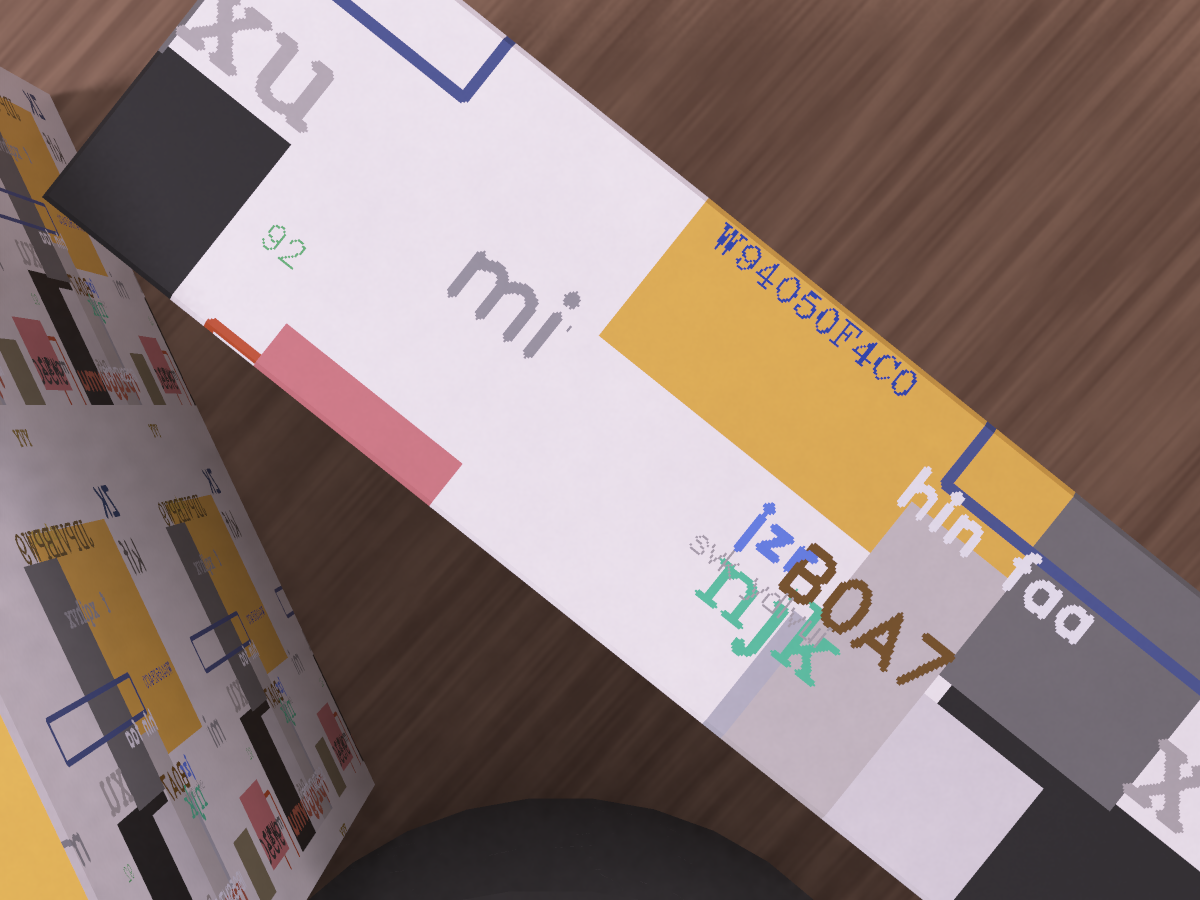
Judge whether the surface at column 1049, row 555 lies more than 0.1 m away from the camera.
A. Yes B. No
A
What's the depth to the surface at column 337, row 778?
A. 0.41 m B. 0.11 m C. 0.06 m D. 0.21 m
A
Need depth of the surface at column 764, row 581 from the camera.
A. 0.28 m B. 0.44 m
A
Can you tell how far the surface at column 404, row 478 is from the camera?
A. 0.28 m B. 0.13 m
A
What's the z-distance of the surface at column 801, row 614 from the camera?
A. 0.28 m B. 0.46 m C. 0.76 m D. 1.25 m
A
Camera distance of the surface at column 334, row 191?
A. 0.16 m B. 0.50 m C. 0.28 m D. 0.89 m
C
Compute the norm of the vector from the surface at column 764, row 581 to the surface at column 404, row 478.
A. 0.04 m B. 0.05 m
B
